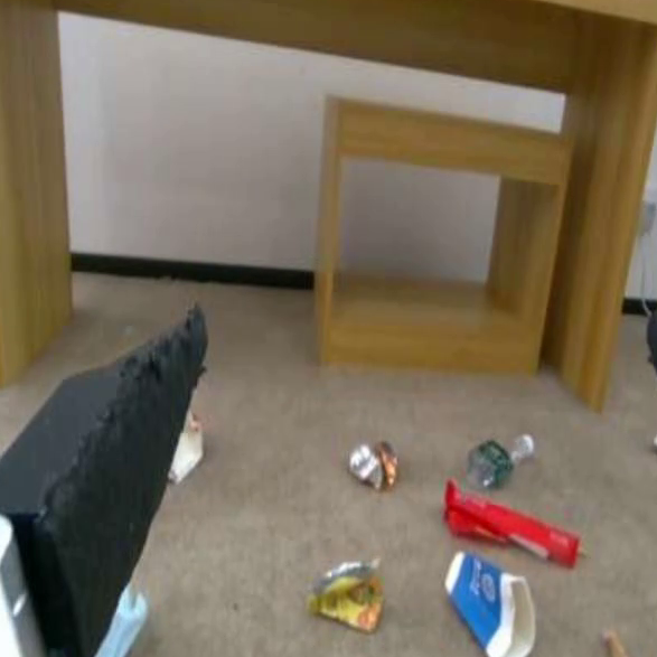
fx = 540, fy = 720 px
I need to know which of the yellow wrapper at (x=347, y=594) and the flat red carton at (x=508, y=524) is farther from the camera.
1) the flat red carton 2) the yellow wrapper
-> 1) the flat red carton
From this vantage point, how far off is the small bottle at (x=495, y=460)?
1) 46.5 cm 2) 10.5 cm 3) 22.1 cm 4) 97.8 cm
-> 4) 97.8 cm
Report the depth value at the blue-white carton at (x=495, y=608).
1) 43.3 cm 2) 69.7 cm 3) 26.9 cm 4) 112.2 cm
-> 2) 69.7 cm
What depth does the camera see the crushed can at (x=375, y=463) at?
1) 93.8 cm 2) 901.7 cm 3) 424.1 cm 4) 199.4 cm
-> 1) 93.8 cm
